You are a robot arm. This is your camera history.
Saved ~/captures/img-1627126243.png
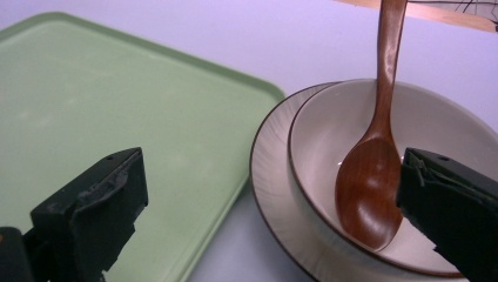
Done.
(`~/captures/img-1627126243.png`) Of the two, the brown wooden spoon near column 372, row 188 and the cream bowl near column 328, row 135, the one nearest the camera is the brown wooden spoon.
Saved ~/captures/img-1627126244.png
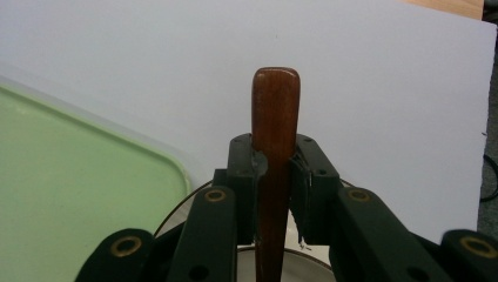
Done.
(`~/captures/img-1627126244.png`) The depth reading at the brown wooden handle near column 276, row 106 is 8.1 cm.
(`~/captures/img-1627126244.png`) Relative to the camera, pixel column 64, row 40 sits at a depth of 25.8 cm.
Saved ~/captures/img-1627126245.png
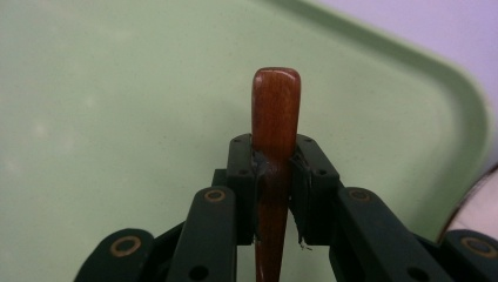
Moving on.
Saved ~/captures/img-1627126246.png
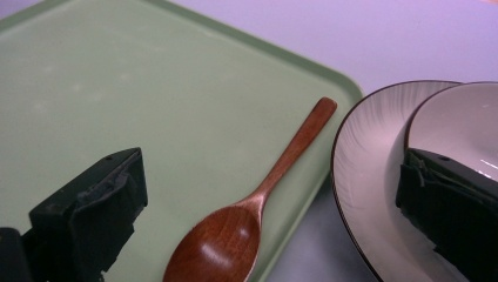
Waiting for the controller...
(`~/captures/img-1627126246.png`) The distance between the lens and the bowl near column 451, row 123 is 14.0 cm.
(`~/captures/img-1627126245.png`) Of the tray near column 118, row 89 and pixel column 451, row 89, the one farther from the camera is the tray near column 118, row 89.
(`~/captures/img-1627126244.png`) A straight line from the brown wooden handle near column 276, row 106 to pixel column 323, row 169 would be 2.4 cm long.
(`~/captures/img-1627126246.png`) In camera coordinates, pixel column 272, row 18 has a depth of 30.2 cm.
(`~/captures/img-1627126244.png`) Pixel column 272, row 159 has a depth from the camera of 8.6 cm.
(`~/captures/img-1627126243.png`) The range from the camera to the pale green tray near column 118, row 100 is 25.9 cm.
